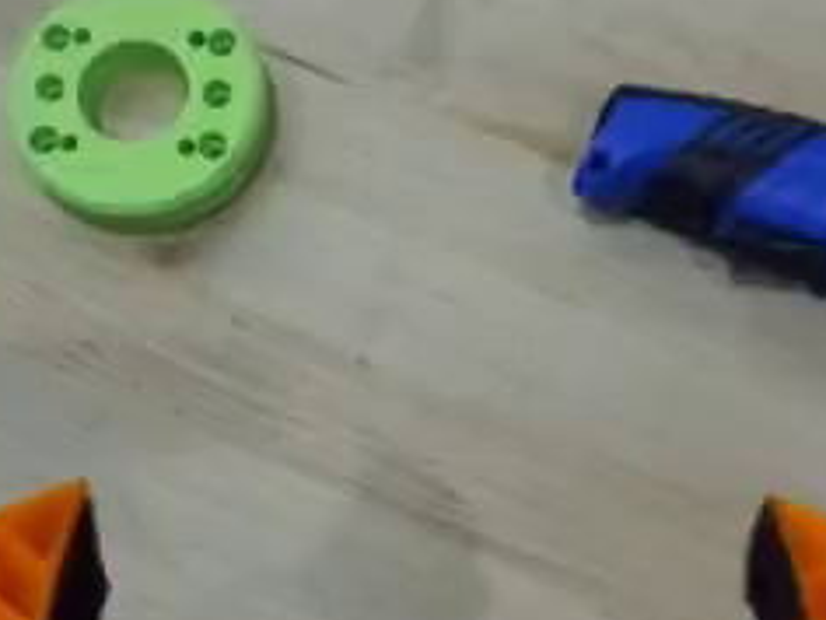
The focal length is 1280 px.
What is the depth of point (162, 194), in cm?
42.7
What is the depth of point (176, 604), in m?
0.418
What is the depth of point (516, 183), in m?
0.446
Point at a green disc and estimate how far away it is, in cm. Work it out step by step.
Location: (138, 187)
Opposite edges: (8, 105), (271, 105)
Size in the image = 271 - 8 = 263 px
True size ≈ 8.9 cm
Distance = focal length * true size / size in the image = 1280 * 8.9 / 263 = 43.3 cm
